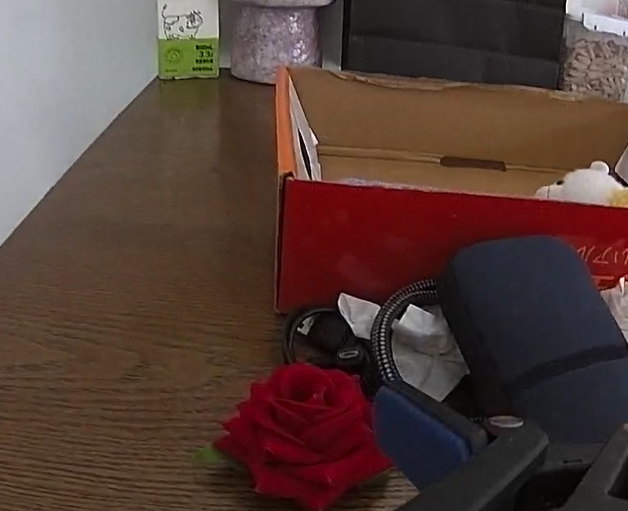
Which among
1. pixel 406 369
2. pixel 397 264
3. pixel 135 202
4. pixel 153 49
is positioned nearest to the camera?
pixel 406 369

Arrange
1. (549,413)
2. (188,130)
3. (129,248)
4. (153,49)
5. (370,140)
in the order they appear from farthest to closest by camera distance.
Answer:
(153,49) → (188,130) → (370,140) → (129,248) → (549,413)

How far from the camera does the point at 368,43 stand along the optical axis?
0.66m

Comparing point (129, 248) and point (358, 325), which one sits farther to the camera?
point (129, 248)

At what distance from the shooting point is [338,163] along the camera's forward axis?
475 millimetres

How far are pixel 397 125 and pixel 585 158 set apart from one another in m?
0.18

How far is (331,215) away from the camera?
0.27m

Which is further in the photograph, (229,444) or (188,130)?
(188,130)

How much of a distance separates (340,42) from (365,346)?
1.775 ft

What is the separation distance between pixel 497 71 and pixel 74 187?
495mm

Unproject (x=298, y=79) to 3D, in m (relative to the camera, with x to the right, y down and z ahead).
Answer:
(-0.010, -0.134, 0.459)

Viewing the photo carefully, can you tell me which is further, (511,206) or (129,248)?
(129,248)

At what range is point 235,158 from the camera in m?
0.48

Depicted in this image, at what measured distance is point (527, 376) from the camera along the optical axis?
210 millimetres

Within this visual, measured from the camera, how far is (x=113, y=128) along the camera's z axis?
524 millimetres

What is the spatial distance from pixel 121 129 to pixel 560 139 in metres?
0.39

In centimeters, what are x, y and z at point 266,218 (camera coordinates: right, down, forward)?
(-3.0, -2.4, 39.0)

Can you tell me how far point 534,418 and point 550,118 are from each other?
34.9 cm

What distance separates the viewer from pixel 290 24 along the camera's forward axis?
65.7 centimetres

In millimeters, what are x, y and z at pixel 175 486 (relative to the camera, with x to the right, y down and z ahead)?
(-46, 82, 202)

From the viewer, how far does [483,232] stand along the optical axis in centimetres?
27.2

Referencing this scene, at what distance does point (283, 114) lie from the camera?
0.34 meters

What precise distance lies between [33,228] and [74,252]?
0.143ft
